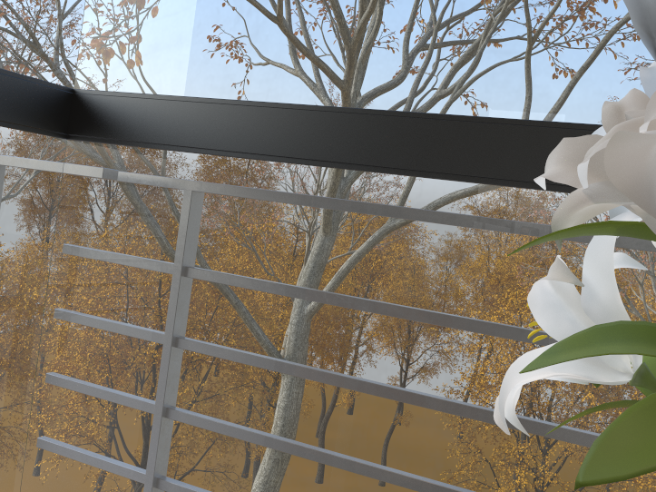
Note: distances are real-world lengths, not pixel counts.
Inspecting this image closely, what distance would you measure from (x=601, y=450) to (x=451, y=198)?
12.2 metres

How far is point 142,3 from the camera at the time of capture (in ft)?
33.4

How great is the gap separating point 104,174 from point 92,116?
5100mm

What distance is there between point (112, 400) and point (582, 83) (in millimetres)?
4290

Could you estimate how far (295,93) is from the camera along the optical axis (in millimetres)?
3744

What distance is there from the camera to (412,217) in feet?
17.5

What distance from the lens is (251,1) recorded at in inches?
450

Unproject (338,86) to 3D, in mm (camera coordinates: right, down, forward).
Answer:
(165, -2443, 12274)

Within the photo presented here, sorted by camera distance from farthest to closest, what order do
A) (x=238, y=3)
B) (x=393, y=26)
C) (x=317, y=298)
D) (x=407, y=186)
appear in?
(x=407, y=186)
(x=317, y=298)
(x=238, y=3)
(x=393, y=26)

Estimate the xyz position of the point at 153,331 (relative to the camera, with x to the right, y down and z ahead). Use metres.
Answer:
(-1.31, 0.65, 6.06)

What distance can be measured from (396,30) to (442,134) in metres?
2.50

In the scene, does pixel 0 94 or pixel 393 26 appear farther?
pixel 393 26

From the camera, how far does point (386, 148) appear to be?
119 cm

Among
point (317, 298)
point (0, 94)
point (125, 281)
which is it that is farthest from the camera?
point (125, 281)

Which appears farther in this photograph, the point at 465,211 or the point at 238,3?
the point at 238,3

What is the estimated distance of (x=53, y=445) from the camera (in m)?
6.05

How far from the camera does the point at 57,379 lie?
6073 millimetres

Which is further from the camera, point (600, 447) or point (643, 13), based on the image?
point (643, 13)

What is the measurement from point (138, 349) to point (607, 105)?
3791cm

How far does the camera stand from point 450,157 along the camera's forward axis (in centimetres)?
115

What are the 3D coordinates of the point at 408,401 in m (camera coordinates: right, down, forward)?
(0.53, 1.02, 5.34)

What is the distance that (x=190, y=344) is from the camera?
606 centimetres

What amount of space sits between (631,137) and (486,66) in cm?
299
